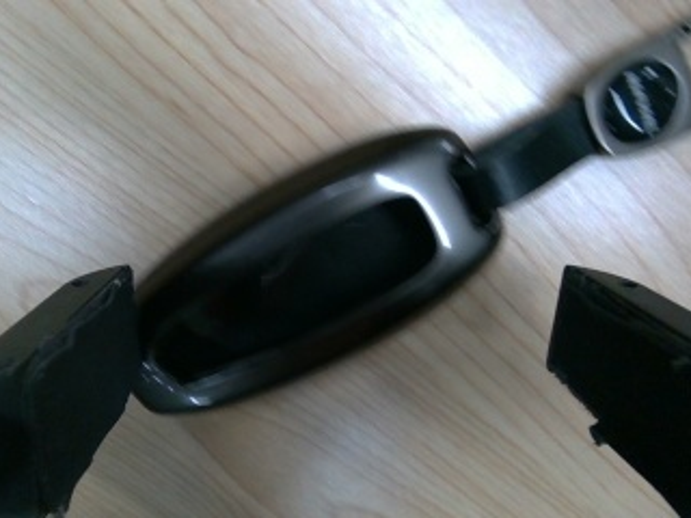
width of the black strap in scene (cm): 1.2
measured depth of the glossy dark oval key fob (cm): 9.6
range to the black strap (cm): 9.5
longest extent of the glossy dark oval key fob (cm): 7.3
